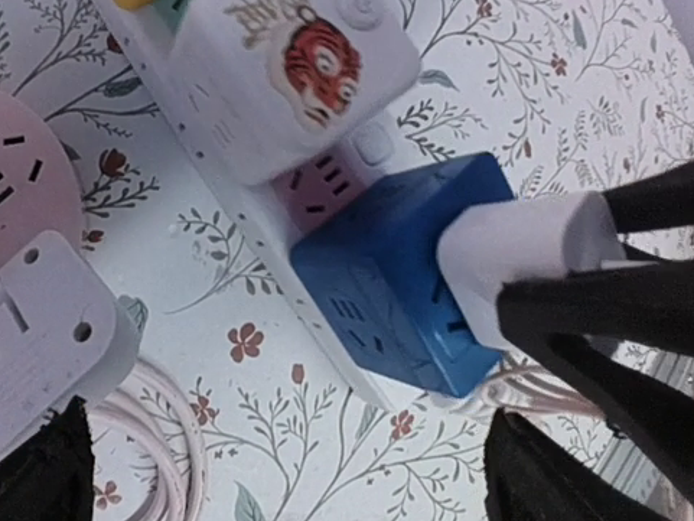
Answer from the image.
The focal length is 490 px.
<question>Switching sharp focus from the power strip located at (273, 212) to the white plug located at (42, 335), should the focus distance move nearer or farther?</question>
<answer>nearer</answer>
<question>If the gripper closed right now aiming at the white plug, on which side of the white plug, from the camera's view, would the gripper close, left or right?</question>
<answer>right</answer>
<question>Which way, leftward or rightward in the camera's view, must the white plug be slid to knock into the power strip?</question>
<answer>rightward</answer>
